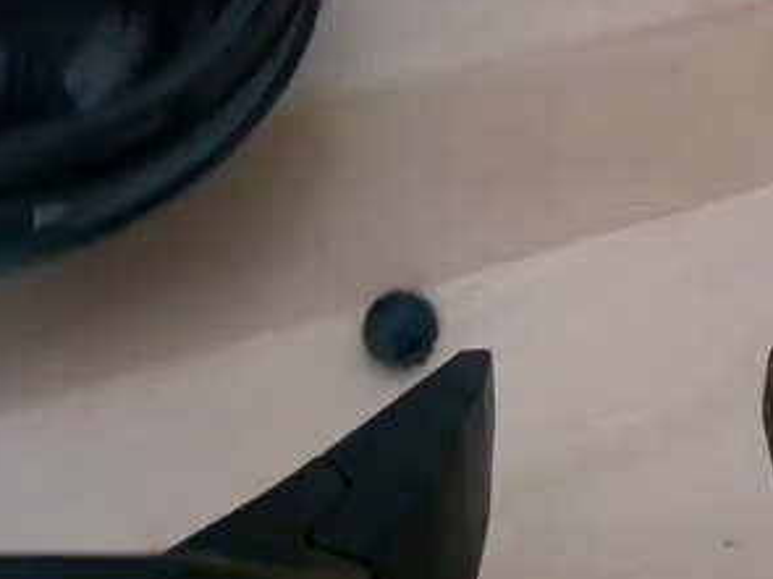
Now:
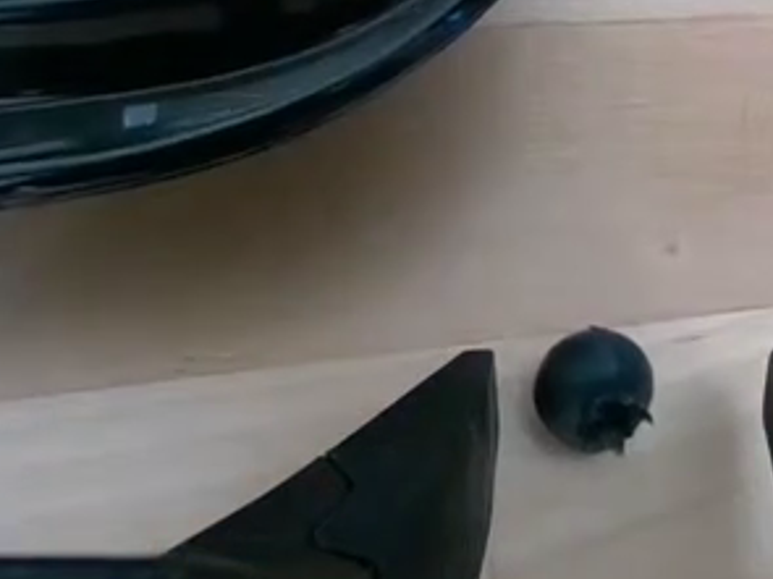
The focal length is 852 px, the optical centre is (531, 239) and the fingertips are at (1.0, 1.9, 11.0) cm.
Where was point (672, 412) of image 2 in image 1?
[459, 336]
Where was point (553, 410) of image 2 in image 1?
[377, 346]
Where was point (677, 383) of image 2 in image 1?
[459, 319]
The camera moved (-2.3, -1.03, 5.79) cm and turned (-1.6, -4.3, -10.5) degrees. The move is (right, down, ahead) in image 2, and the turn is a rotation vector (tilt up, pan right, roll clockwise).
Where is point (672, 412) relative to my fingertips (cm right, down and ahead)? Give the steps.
Same point in image 1: (459, 336)
Lens distortion: small
Corrected for the turn = (459, 336) rotated by (1.6, 4.3, 10.5) degrees = (509, 303)
Parallax in x = 509 - 672 = -163 px
Pixels from centre = 509 - 531 = -22 px
Depth = (focal length * move right - pixels from centre * move ahead) / parallax = (852 * (-2.3) - (-22) * 5.79) / (-163) = (-1959.6 - (-127.38)) / (-163) = -1832.22 / (-163) = 11.2 cm
Right of the camera = (x - centre x) * depth / focal length = (672 - 531) * 11.2 / 852 = 1.9 cm
Down from the camera = (y - centre y) * depth / focal length = (412 - 239) * 11.2 / 852 = 2.3 cm
Offset = (right, down, depth) - fingertips = (1.9, 2.3, 11.2) - (1.0, 1.9, 11.0) = (0.9, 0.4, 0.2) cm
Between the fingers? yes
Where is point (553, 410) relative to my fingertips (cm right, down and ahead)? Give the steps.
Same point in image 1: (377, 346)
Lens distortion: small
Corrected for the turn = (377, 346) rotated by (1.6, 4.3, 10.5) degrees = (428, 297)
Parallax in x = 428 - 553 = -125 px
Pixels from centre = 428 - 531 = -103 px
Depth = (focal length * move right - pixels from centre * move ahead) / parallax = (852 * (-2.3) - (-103) * 5.79) / (-125) = (-1959.6 - (-596.37)) / (-125) = -1363.23 / (-125) = 10.9 cm
Right of the camera = (x - centre x) * depth / focal length = (553 - 531) * 10.9 / 852 = 0.3 cm
Down from the camera = (y - centre y) * depth / focal length = (410 - 239) * 10.9 / 852 = 2.2 cm
Offset = (right, down, depth) - fingertips = (0.3, 2.2, 10.9) - (1.0, 1.9, 11.0) = (-0.7, 0.3, -0.1) cm
Between the fingers? yes
